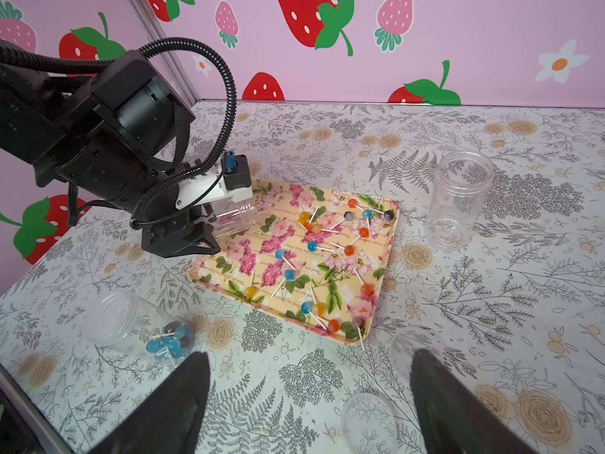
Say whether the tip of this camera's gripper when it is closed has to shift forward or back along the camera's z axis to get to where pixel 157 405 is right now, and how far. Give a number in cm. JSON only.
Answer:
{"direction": "back", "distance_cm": 2.7}

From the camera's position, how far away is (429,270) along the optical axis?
13.07 inches

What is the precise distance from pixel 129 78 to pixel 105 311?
0.224 metres

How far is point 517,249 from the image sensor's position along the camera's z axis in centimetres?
31.8

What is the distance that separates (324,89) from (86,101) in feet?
1.792

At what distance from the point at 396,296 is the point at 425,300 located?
1.35 inches

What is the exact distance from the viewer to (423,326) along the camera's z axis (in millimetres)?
298

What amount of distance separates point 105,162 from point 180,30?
679 mm

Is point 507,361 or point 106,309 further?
point 106,309

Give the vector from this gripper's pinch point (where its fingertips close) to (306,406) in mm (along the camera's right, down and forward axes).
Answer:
(1, 136, 189)

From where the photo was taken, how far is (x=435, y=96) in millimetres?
534

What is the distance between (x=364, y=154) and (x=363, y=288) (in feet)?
0.865

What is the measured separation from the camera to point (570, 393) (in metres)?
0.235

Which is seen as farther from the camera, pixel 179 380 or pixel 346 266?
pixel 346 266

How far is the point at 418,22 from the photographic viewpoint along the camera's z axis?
18.04 inches

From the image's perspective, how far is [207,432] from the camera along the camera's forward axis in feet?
0.974

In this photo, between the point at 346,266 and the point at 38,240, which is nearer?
the point at 346,266

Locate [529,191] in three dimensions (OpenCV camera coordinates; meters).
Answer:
(0.328, -0.048, 0.358)

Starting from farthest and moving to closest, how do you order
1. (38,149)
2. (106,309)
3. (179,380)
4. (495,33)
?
1. (495,33)
2. (106,309)
3. (38,149)
4. (179,380)

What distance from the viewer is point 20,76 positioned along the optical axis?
0.582 feet

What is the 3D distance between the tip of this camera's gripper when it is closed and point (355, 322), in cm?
22.6

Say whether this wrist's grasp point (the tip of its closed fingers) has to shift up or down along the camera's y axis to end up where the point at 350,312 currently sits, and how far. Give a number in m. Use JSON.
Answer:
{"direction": "down", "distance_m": 0.053}

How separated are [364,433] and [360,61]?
0.614 metres

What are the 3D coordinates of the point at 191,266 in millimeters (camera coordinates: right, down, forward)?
(-181, 59, 422)

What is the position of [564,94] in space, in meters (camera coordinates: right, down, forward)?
(0.467, -0.220, 0.436)

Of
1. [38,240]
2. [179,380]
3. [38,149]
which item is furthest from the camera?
[38,240]

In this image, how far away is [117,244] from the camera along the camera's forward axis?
52.8 centimetres
